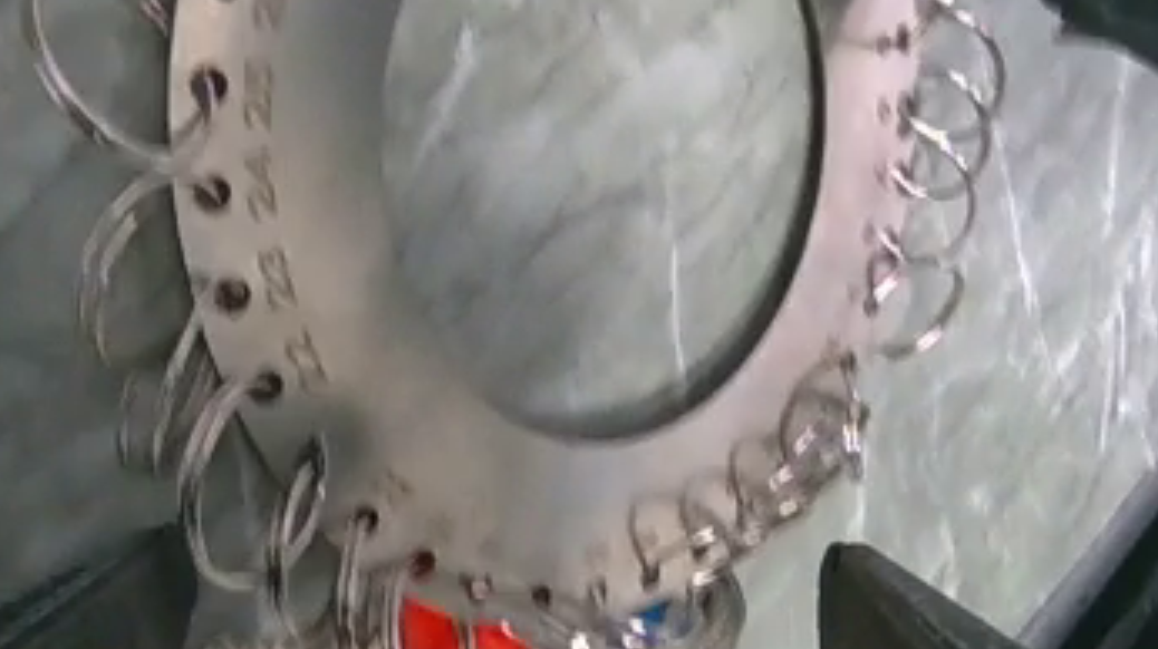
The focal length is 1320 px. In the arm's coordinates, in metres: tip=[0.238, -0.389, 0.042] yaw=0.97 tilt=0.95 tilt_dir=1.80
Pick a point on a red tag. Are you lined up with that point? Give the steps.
Red tag: pixel (430, 633)
Spot straight below the gripper: (350, 504)
Offset right in the picture ≈ 0.010 m
Offset up in the picture ≈ -0.020 m
Picture right, in the arm's axes = (cos(yaw), sin(yaw)) = (cos(0.97), sin(0.97)) = (0.565, 0.825)
Picture up, in the arm's axes = (-sin(yaw), cos(yaw)) = (-0.825, 0.565)
Move = offset right × picture right + offset up × picture up = 0.010 × (0.565, 0.825) + (-0.020) × (-0.825, 0.565) = (0.022, -0.003) m
New position = tip + move = (0.238, -0.389) + (0.022, -0.003) = (0.260, -0.392) m
Length of the move = √(0.022² + (-0.003)²) = 0.022 m
Lined up (within 0.02 m)? 0.022 ≥ 0.02, so no
